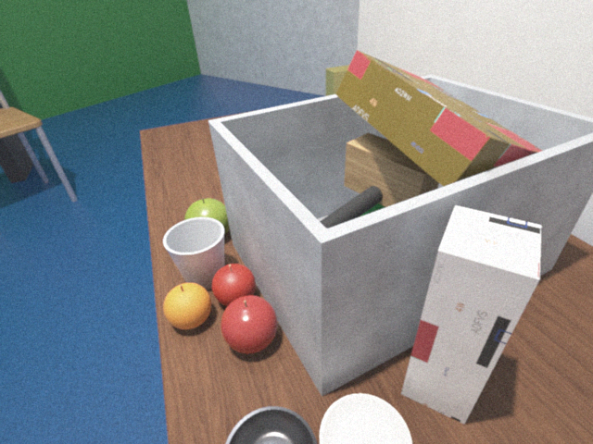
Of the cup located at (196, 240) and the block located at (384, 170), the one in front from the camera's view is the block.
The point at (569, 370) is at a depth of 0.39m.
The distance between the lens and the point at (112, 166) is 2.29m.
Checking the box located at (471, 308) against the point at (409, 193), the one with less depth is the box located at (471, 308).
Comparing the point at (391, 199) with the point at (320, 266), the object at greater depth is the point at (391, 199).
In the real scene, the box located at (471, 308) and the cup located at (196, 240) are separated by 0.40m, point to point.
